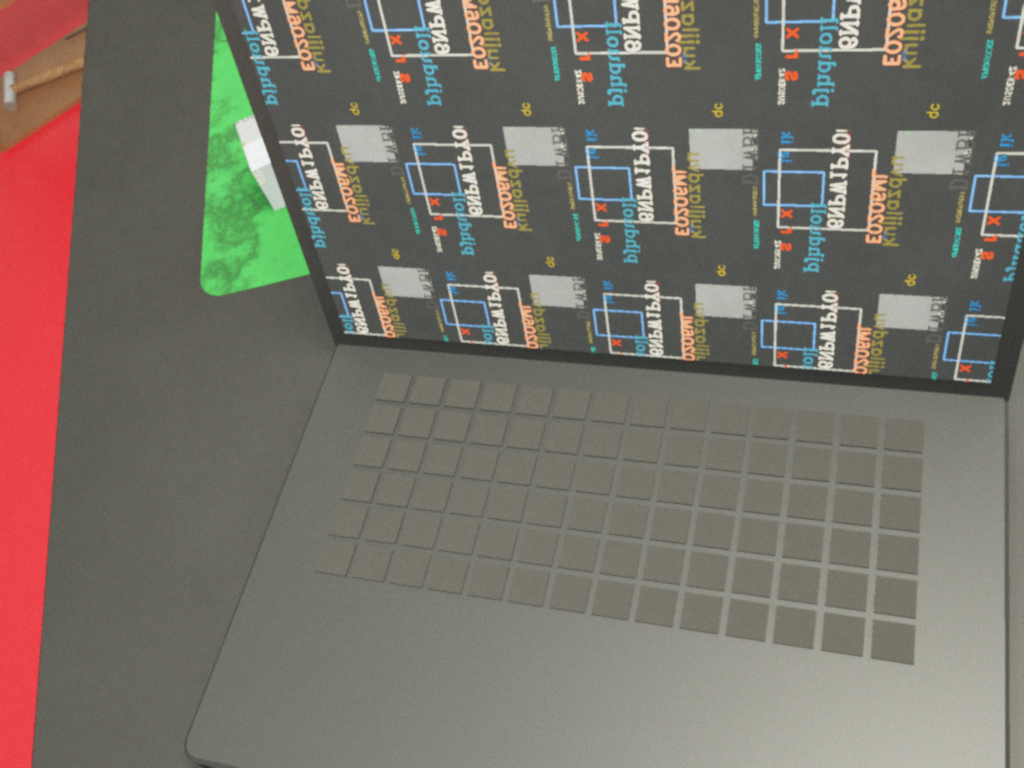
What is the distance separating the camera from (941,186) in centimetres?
39.8

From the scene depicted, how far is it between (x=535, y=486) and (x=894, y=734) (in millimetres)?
184

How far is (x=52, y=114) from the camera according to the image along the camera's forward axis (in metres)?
2.241

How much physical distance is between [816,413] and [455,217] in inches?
7.39

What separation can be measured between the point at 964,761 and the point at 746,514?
127 mm

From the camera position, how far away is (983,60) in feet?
1.185

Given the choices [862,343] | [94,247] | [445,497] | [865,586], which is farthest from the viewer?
[94,247]

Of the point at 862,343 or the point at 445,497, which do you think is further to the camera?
the point at 445,497

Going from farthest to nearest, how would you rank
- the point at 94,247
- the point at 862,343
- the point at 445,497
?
1. the point at 94,247
2. the point at 445,497
3. the point at 862,343

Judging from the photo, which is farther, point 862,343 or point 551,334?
point 551,334

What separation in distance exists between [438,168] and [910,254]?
20.2 centimetres

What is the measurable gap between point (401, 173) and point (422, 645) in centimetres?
21.0

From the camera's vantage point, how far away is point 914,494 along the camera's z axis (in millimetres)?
445

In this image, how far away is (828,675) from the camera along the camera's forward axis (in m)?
0.413

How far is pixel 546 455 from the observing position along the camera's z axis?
0.495m

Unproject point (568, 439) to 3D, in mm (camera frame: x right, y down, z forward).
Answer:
(27, 26, 496)

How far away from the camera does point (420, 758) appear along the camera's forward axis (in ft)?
1.410

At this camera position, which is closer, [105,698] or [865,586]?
[865,586]

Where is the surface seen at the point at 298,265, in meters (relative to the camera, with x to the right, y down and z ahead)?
(-0.126, -0.070, 0.615)

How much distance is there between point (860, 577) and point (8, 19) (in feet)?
8.735

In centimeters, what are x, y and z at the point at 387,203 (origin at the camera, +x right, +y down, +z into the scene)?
(-5.8, -8.4, 48.1)

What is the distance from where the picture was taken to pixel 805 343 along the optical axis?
470 millimetres

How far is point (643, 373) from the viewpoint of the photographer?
0.508 m
